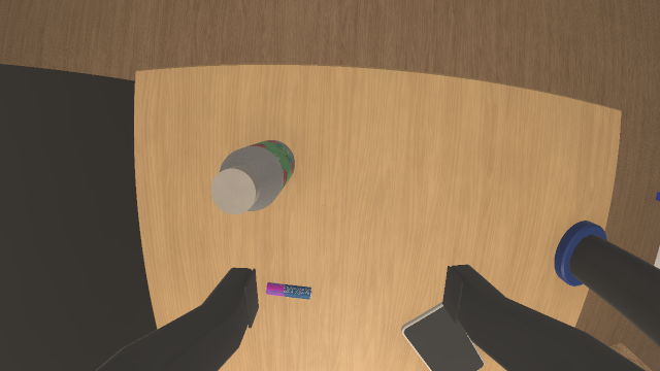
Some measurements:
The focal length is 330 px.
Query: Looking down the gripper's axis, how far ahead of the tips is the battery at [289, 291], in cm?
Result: 21.4 centimeters more.
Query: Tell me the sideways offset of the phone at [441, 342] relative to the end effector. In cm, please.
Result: 13.6 centimeters right, more or less.
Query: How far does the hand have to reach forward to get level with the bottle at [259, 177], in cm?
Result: 10.4 centimeters forward.
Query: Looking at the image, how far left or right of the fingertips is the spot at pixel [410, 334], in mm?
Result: Something like 93 millimeters right.
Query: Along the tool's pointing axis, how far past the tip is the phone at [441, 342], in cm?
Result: Approx. 21.9 centimeters.
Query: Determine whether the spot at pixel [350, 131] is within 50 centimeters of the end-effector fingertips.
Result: Yes.
